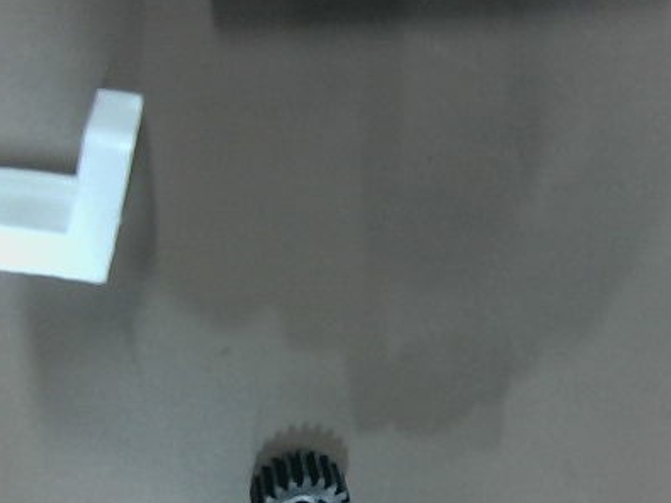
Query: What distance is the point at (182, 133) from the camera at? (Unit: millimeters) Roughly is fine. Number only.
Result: 146
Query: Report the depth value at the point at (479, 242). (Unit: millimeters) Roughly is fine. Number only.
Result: 163
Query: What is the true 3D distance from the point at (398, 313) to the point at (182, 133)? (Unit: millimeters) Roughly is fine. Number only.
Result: 57
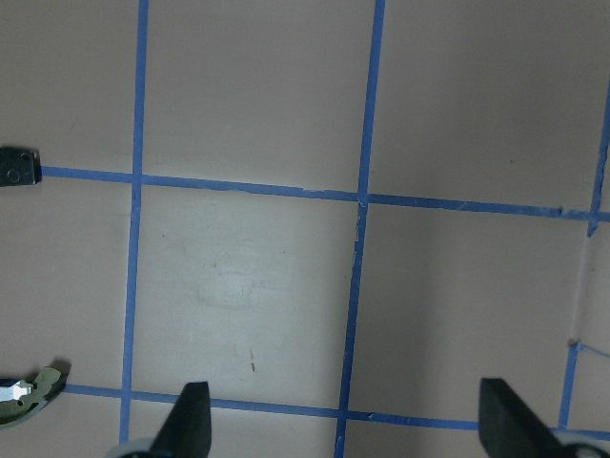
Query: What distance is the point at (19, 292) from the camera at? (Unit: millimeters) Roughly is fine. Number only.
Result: 480
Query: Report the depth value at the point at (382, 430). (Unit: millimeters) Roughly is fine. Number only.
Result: 486
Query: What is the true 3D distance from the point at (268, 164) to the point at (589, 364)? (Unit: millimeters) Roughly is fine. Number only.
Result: 406
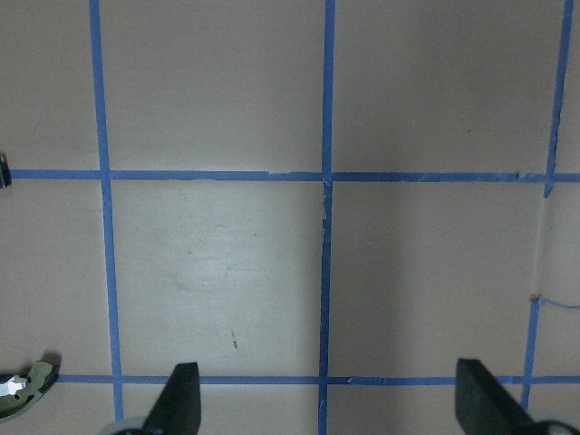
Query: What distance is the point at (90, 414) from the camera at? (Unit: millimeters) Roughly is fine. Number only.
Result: 497
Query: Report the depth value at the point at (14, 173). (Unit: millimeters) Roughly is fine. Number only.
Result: 449
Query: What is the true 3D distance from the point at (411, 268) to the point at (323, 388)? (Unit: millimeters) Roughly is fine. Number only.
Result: 176
